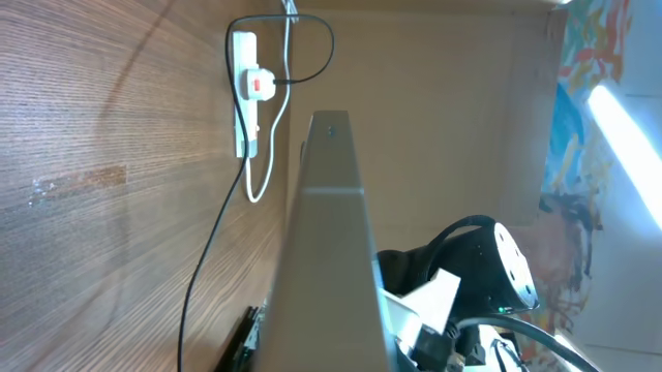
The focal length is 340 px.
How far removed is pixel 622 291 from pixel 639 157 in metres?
1.259

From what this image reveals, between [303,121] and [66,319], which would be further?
[303,121]

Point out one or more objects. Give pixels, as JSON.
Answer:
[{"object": "phone", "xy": [331, 227]}]

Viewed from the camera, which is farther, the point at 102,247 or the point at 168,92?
the point at 168,92

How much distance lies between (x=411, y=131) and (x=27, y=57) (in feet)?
2.891

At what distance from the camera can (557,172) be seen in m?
2.456

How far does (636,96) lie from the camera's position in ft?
7.533

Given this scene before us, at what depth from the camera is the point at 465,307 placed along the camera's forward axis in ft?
0.687

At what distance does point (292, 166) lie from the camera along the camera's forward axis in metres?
1.016

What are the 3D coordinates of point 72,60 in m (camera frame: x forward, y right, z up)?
(0.229, -0.179, 0.087)

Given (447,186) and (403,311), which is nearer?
(403,311)

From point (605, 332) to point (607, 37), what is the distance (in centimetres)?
221.4

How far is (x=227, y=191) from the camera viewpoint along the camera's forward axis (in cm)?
53.6

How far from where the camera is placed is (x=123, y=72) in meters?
0.279

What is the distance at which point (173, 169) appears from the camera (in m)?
0.370

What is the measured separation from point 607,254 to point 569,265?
0.929 ft

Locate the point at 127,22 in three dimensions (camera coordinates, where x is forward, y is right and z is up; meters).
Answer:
(0.280, -0.172, 0.139)

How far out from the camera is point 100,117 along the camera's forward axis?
0.258 meters
